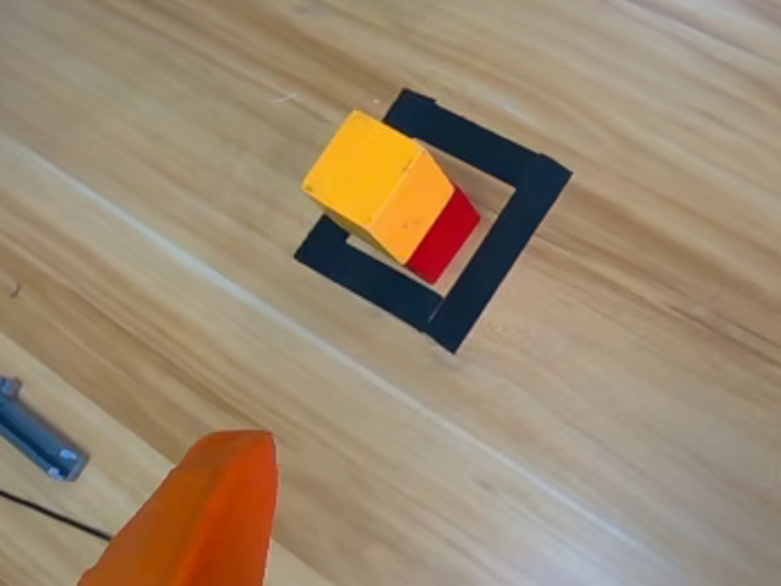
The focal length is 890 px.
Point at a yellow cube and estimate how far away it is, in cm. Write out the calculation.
Position in the image: (374, 177)
Endpoints: (326, 147), (432, 220)
Apparent span = √((432 − 326)² + (220 − 147)²) = 129 px
Physical span ≈ 5.2 cm
Distance = focal length × physical span ÷ apparent span = 890 × 5.2 ÷ 129 = 35.9 cm
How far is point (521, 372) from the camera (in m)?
0.405
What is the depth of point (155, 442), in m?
0.445
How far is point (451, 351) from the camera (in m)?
0.415
